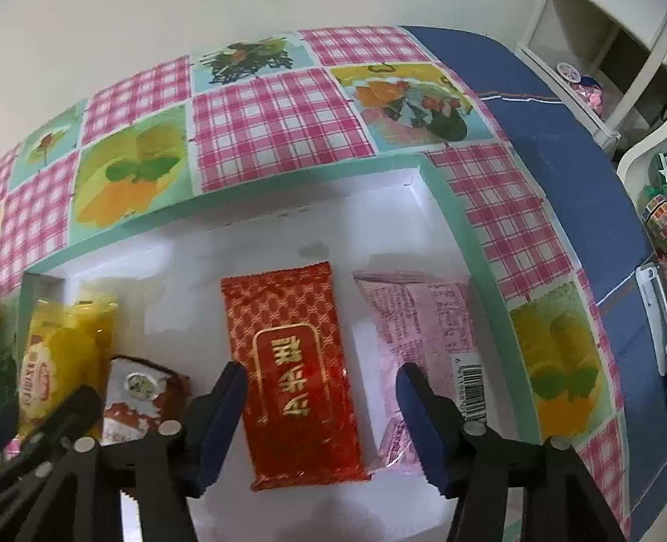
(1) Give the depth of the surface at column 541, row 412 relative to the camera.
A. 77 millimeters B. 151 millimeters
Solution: B
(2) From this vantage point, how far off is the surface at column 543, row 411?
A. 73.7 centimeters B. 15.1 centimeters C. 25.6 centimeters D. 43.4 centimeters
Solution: B
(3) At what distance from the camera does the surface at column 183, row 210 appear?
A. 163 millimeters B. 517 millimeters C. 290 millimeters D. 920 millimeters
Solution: A
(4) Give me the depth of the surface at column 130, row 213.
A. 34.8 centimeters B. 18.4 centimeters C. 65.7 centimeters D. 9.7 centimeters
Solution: B
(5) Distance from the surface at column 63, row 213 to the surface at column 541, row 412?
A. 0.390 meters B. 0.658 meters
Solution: A
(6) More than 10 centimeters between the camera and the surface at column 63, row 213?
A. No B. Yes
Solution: B
